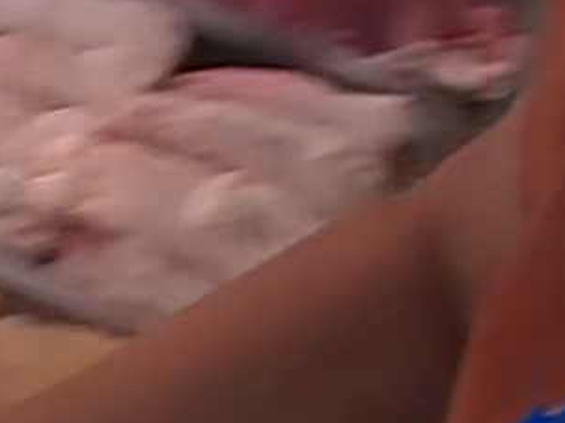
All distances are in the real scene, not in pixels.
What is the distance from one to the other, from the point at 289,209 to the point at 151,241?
0.317 feet

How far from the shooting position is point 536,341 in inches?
11.29

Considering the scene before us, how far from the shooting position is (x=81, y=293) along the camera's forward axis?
2.751 ft

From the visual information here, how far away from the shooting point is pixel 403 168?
0.95 meters

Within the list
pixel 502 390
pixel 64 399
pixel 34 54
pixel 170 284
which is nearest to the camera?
pixel 502 390

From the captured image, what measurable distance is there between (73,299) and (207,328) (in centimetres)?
44.2

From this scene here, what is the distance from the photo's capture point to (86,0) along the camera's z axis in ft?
3.27

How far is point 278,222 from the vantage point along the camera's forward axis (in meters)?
0.81

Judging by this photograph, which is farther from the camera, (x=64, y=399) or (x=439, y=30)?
(x=439, y=30)

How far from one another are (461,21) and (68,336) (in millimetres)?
401

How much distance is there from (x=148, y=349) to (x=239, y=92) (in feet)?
1.82

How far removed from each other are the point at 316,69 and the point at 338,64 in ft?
0.07

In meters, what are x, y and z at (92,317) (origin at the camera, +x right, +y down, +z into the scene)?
(-0.121, 0.068, 0.834)

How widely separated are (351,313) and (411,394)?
3.1cm

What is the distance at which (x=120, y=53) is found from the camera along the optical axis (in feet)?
3.14

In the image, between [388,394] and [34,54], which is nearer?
[388,394]

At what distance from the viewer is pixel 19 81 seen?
94.9cm

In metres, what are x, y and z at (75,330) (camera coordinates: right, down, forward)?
(-0.129, 0.075, 0.819)

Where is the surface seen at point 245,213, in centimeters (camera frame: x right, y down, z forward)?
(-2.3, 0.1, 80.3)

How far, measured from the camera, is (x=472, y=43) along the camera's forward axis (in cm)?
99.6

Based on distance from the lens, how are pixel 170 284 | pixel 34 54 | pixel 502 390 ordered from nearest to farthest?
pixel 502 390 → pixel 170 284 → pixel 34 54

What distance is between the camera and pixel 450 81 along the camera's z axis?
99.0 cm

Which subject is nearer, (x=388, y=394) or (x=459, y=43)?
(x=388, y=394)
